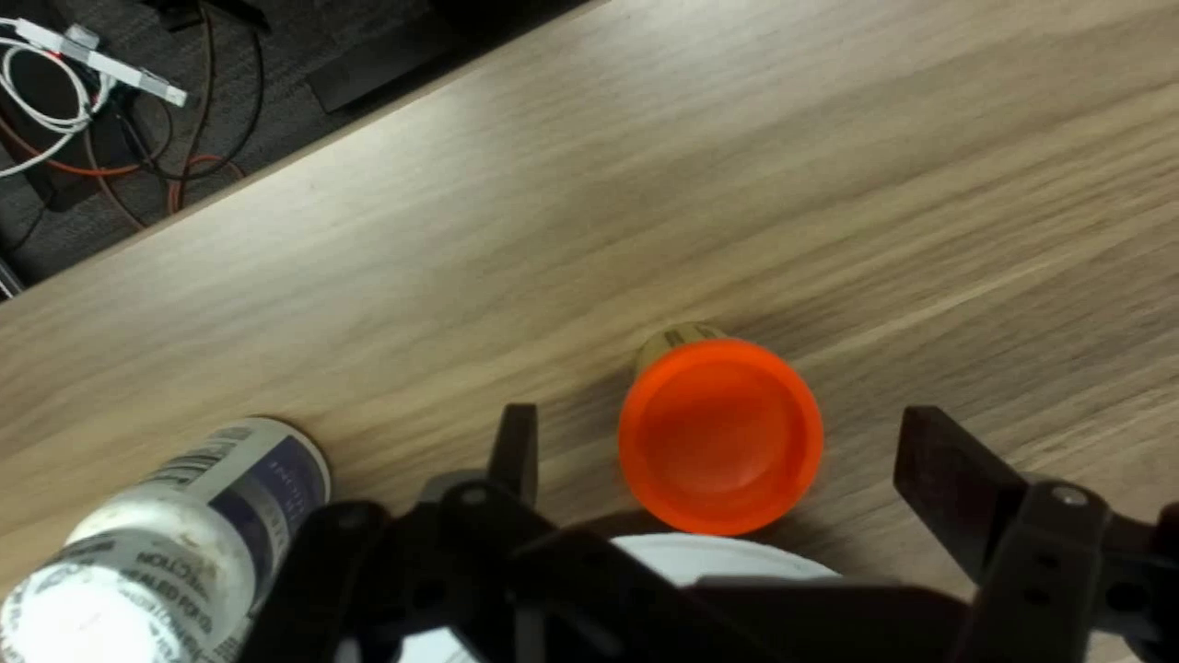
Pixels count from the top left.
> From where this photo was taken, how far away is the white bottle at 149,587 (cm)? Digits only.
14.7
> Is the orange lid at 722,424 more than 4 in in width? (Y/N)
N
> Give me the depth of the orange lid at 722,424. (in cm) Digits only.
17.1
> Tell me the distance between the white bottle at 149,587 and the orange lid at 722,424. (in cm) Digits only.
13.5
